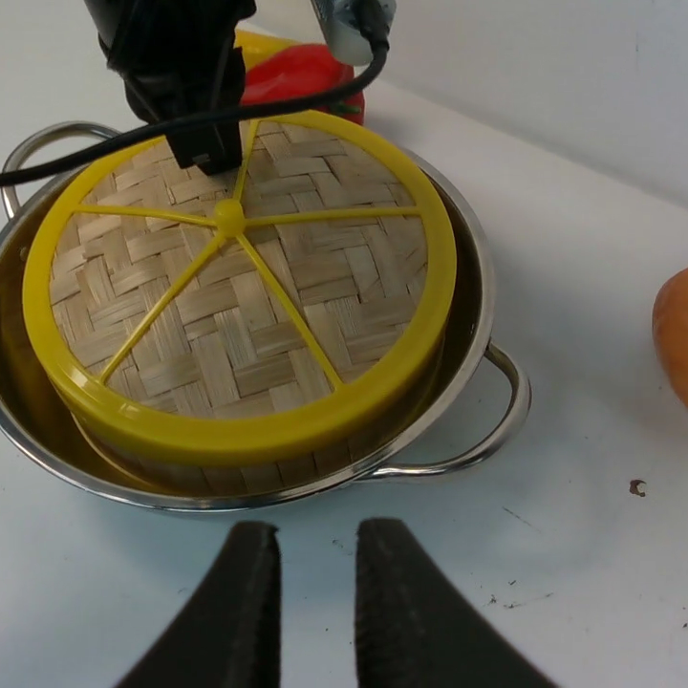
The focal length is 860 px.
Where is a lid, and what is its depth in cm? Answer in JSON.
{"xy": [236, 294], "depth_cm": 43.3}
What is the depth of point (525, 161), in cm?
62.4
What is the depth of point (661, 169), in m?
0.580
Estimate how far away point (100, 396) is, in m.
0.416
